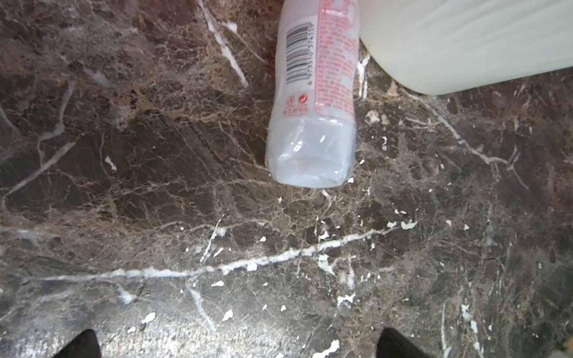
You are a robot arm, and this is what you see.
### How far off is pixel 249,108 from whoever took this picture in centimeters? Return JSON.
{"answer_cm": 21.0}

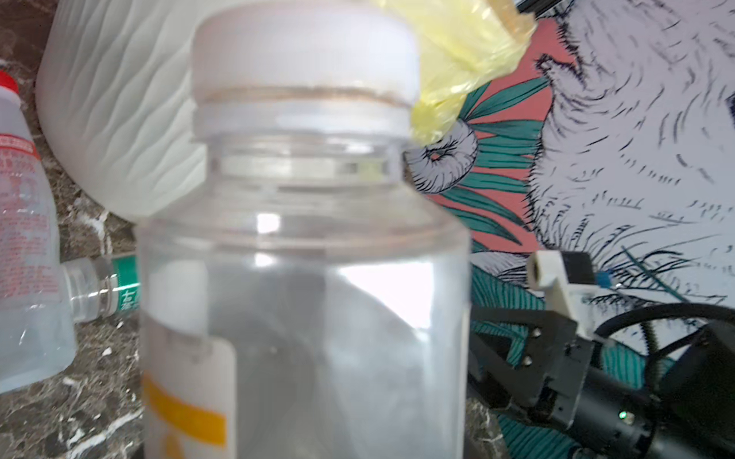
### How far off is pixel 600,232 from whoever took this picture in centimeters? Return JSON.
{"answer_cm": 71.9}

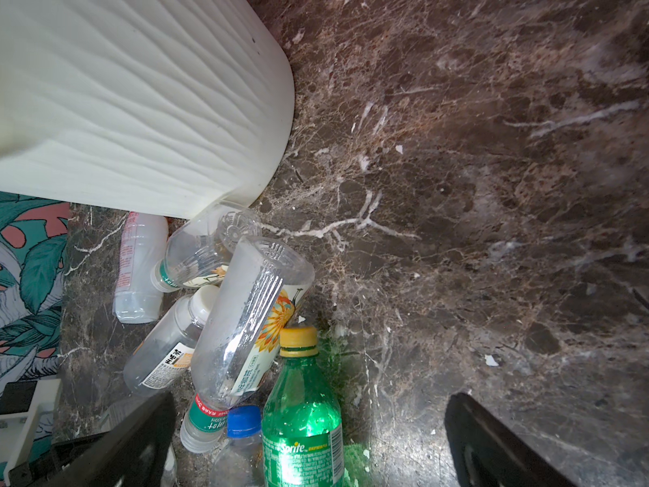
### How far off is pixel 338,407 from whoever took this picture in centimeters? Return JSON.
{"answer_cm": 20.7}

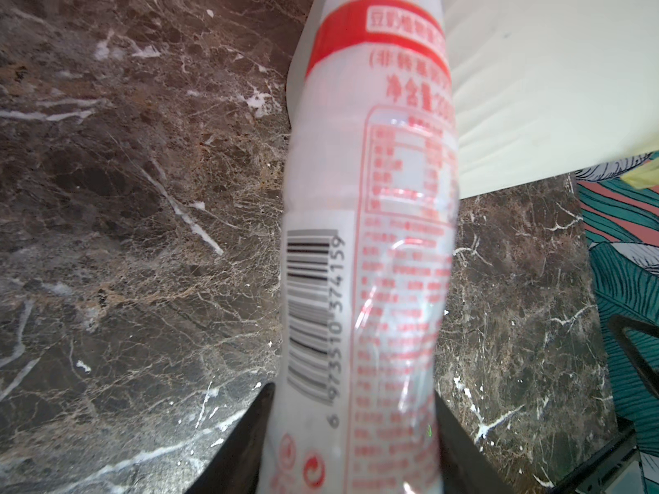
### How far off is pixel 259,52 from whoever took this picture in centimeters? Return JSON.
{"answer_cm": 27.9}

